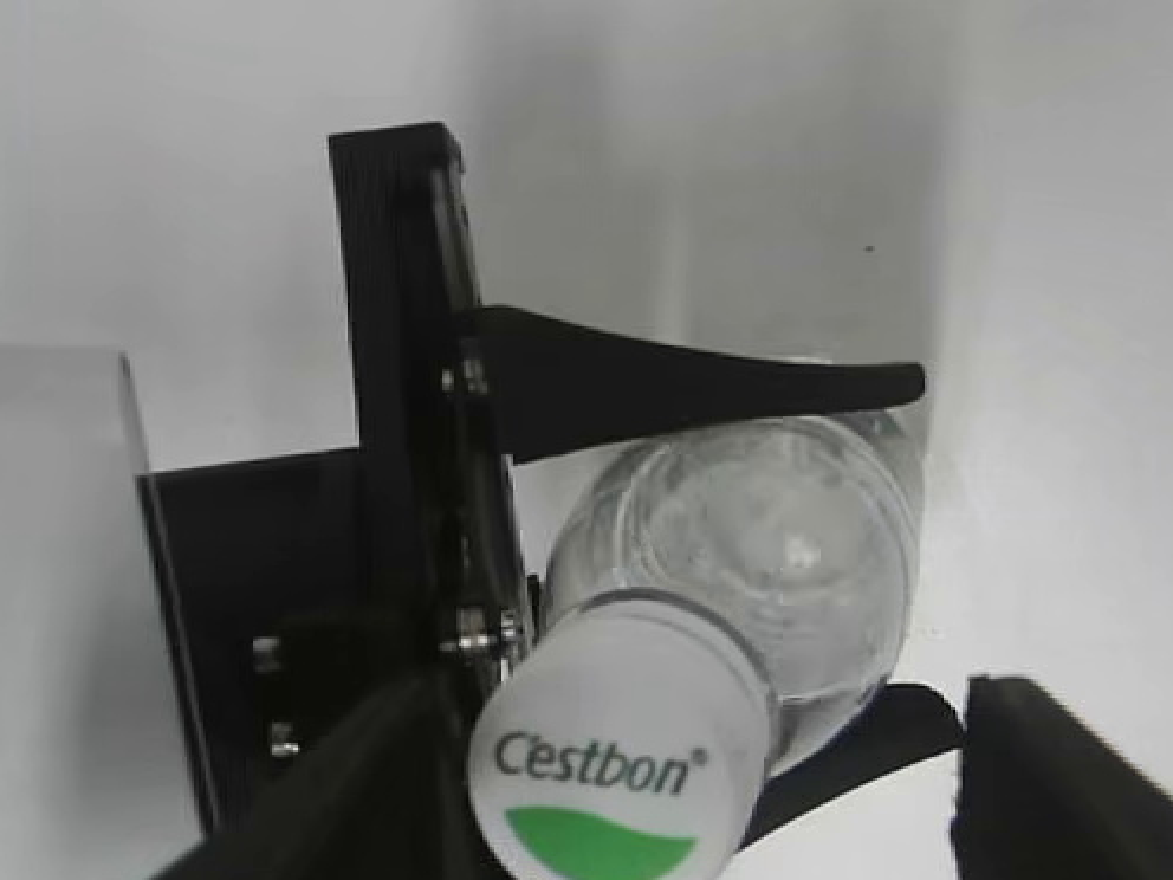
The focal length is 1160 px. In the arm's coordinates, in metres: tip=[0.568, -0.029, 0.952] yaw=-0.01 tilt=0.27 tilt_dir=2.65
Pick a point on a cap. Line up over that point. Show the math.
Cap: at (618, 788)
Going straight down, the gripper lands at: (701, 768)
Offset right in the image ≈ -0.008 m
Offset up in the image ≈ -0.002 m
Image right, in the arm's axes = (cos(yaw), sin(yaw)) = (cos(-0.01), sin(-0.01)) = (1.000, -0.010)
Image up, in the arm's axes = (-sin(yaw), cos(yaw)) = (0.010, 1.000)
Move = offset right · image right + offset up · image up = -0.008 · (1.000, -0.010) + (-0.002) · (0.010, 1.000) = (-0.008, -0.002) m
Goal = tip + move = (0.568, -0.029) + (-0.008, -0.002) = (0.560, -0.031) m
Length of the move = √((-0.008)² + (-0.002)²) = 0.008 m
Lined up already (within 0.02 m)? 0.008 < 0.02, so yes
